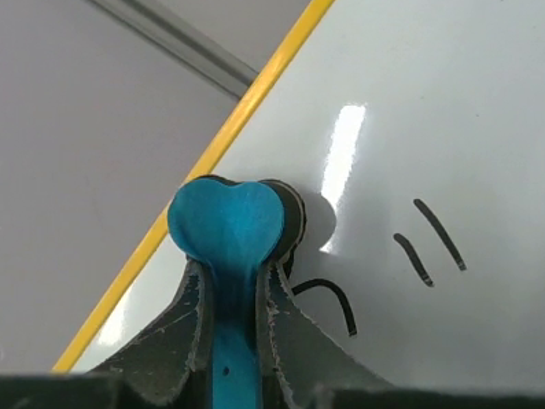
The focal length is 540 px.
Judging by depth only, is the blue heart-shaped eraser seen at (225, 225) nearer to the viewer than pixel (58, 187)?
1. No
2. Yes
2. Yes
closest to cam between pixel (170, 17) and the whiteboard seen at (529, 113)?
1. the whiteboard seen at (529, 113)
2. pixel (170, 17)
1. the whiteboard seen at (529, 113)
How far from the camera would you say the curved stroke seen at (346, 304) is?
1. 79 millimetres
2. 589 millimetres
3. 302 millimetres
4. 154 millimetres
4. 154 millimetres
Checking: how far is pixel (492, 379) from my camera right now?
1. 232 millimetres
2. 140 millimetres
2. 140 millimetres
